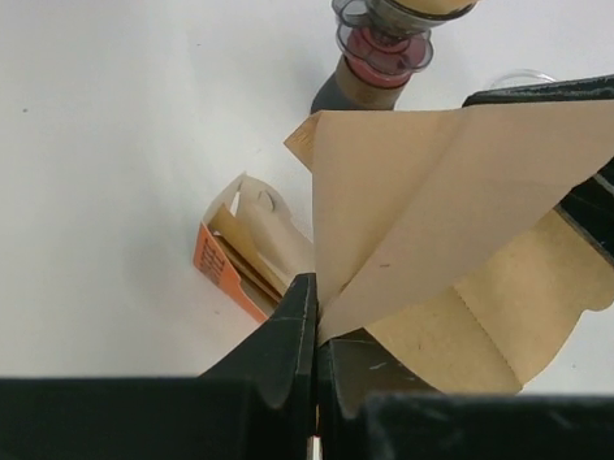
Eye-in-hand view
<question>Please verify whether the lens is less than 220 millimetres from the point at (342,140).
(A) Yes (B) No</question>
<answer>(A)</answer>
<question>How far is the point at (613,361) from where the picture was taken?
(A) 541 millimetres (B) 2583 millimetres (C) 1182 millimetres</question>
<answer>(A)</answer>
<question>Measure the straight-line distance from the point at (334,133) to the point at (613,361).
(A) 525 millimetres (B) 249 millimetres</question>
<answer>(A)</answer>
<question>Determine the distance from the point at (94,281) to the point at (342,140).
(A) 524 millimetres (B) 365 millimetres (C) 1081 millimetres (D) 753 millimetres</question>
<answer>(B)</answer>
